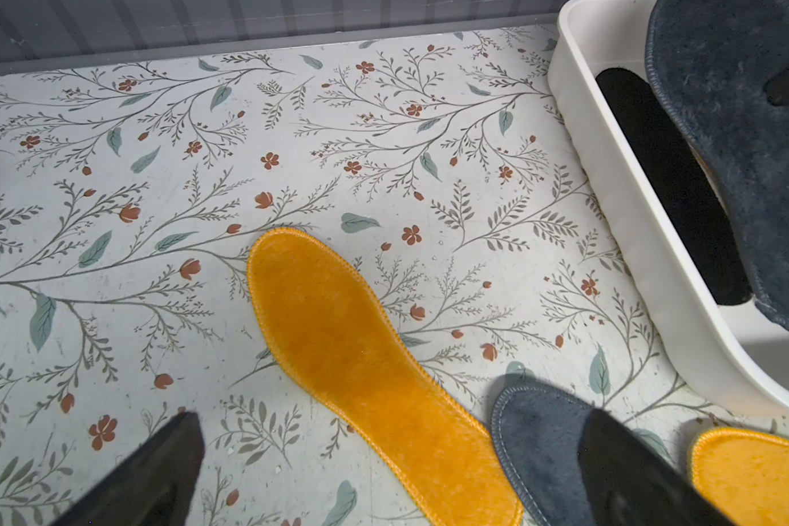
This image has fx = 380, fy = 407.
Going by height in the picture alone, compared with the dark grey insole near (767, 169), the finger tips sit lower.
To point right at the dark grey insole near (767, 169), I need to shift 240 millimeters right and 1 millimeter up.
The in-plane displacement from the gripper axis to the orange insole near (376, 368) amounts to 9 millimeters left and 114 millimeters down.
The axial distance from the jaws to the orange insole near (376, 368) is 122 millimeters.
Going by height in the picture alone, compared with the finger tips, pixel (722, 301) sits higher.
